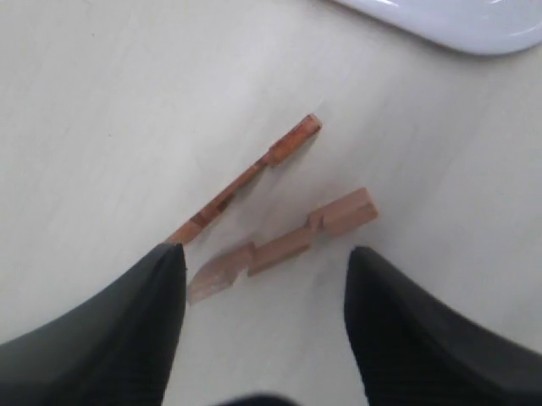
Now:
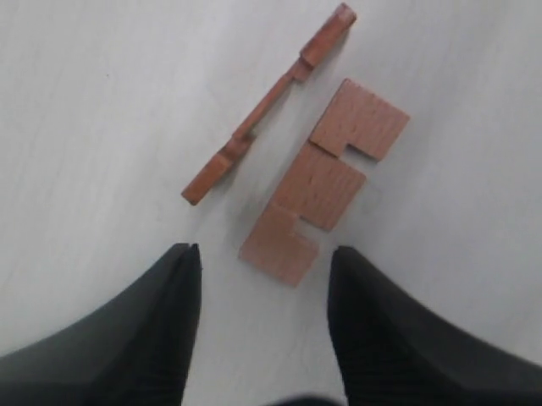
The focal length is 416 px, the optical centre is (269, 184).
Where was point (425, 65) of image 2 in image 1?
[383, 166]
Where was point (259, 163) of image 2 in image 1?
[230, 227]
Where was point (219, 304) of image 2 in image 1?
[179, 347]
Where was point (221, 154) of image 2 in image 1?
[194, 221]
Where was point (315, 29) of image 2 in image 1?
[291, 122]
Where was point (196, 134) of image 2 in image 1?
[179, 195]
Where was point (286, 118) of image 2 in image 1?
[258, 193]
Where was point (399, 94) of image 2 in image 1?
[358, 187]
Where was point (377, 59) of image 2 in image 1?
[342, 155]
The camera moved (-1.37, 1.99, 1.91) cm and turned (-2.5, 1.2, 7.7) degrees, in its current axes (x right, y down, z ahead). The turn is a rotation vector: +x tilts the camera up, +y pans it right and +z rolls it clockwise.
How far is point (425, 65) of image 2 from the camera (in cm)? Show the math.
In image 1: (383, 166)
Lens distortion: small
Corrected for the turn = (383, 166) rotated by (2.5, -1.2, -7.7) degrees = (369, 133)
Shift in y = 133 − 65 = 68 px
Pixels from centre = 133 − 184 = -51 px
Depth = (focal length × move down − pixels from centre × move ahead) ÷ shift = (416 × 1.99 − (-51) × 1.91) ÷ 68 = (827.84 − (-97.41)) ÷ 68 = 925.25 ÷ 68 = 13.6 cm
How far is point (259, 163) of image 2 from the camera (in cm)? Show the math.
In image 1: (230, 227)
Lens distortion: small
Corrected for the turn = (230, 227) rotated by (2.5, -1.2, -7.7) degrees = (226, 214)
Shift in y = 214 − 163 = 51 px
Pixels from centre = 214 − 184 = 30 px
Depth = (focal length × move down − pixels from centre × move ahead) ÷ shift = (416 × 1.99 − 30 × 1.91) ÷ 51 = (827.84 − 57.3) ÷ 51 = 770.54 ÷ 51 = 15.1 cm
